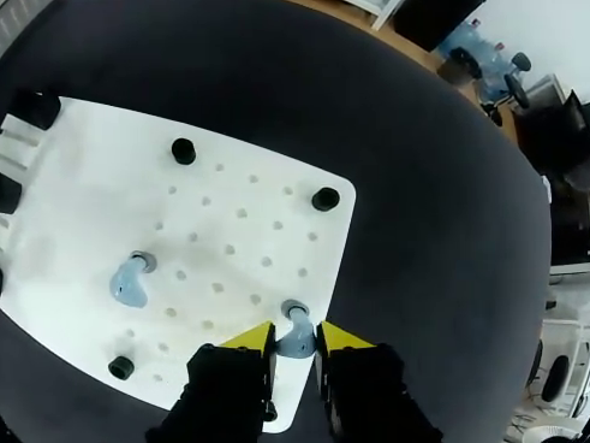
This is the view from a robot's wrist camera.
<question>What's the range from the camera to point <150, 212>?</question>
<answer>11.9 centimeters</answer>
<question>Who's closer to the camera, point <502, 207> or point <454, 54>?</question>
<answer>point <502, 207></answer>
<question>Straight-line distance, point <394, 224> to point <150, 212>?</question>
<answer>14.7 centimeters</answer>
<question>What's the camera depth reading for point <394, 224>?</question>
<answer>15.9 centimeters</answer>
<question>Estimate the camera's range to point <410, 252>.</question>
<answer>15.9 centimeters</answer>
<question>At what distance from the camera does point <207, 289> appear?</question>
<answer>12.0 centimeters</answer>
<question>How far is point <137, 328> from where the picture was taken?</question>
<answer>10.6 centimeters</answer>
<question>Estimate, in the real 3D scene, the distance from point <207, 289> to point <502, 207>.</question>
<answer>28.0 centimeters</answer>
